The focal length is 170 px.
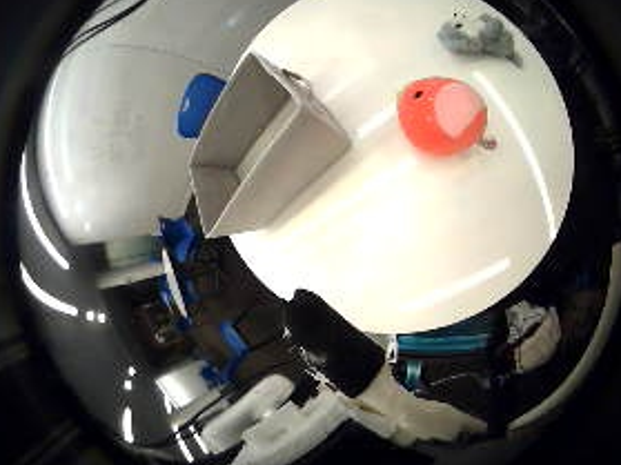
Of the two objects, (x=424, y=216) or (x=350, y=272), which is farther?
(x=350, y=272)

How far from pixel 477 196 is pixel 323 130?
0.26m

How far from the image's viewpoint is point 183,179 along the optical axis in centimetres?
246.6

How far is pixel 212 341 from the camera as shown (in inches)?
153.97

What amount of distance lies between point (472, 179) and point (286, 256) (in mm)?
424

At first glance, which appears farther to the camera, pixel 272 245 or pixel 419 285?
pixel 272 245

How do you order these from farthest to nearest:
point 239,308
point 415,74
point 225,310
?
point 225,310
point 239,308
point 415,74

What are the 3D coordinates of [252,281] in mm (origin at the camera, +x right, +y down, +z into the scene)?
(-734, 626, 2058)

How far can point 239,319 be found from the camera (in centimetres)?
174.4

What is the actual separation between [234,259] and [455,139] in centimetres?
248.0

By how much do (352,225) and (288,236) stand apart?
17.1 centimetres

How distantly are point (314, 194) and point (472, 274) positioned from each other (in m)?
0.34

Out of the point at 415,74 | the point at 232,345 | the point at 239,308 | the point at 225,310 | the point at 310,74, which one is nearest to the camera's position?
the point at 415,74

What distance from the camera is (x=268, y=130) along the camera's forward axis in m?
0.39

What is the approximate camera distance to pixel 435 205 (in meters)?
0.22

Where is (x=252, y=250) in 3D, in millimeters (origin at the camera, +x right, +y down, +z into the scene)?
(-180, 57, 512)

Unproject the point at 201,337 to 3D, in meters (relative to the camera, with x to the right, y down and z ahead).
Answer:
(-3.803, 3.692, 4.704)

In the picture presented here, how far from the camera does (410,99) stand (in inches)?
5.68

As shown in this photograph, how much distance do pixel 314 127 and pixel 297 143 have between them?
0.03 m

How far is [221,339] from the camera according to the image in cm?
333.8

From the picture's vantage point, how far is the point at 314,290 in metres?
0.39

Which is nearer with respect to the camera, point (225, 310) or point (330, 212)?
point (330, 212)

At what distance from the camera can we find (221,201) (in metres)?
0.40
